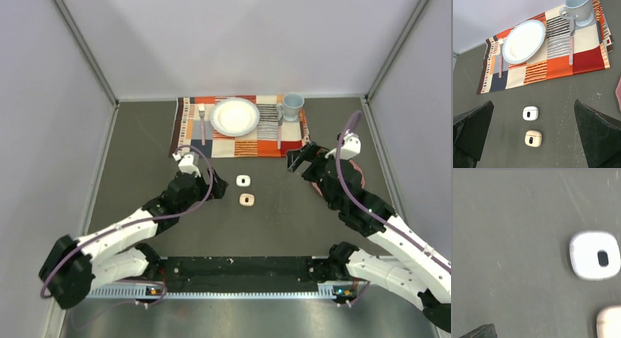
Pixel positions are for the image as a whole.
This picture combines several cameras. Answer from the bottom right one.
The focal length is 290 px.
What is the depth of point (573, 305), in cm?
28.3
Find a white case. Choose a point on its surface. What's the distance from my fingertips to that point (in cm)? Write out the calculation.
Where the fingertips would meet: pixel (578, 331), depth ~ 14.9 cm
White case: pixel (594, 254), depth ~ 27.6 cm
Ahead = object depth - fingertip depth = 27.6 - 14.9 = 12.7 cm
Right of the fingertips ~ 1.6 cm
Down from the fingertips ~ -5.7 cm
Total distance = sqrt(ahead**2 + right**2 + down**2) = sqrt(12.7**2 + 1.6**2 + (-5.7)**2) = 14.0 cm
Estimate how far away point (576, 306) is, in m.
0.285
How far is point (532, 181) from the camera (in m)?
0.284
